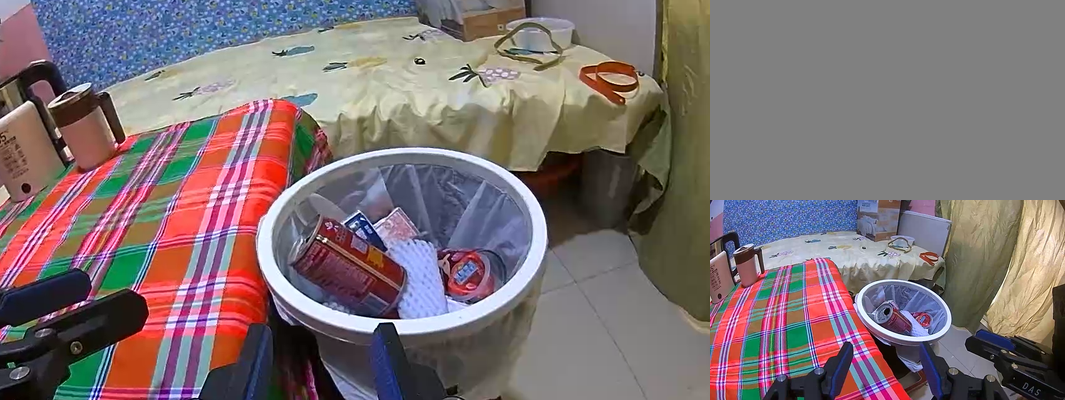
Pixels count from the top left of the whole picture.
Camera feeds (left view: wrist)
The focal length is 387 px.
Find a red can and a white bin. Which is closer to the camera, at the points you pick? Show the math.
Red can: at (348, 266), depth ~ 28.5 cm
White bin: at (530, 276), depth ~ 23.0 cm
Comparison: 23.0 < 28.5
Closer: white bin
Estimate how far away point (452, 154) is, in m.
0.374
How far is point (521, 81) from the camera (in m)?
0.694
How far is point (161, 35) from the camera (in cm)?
138.2
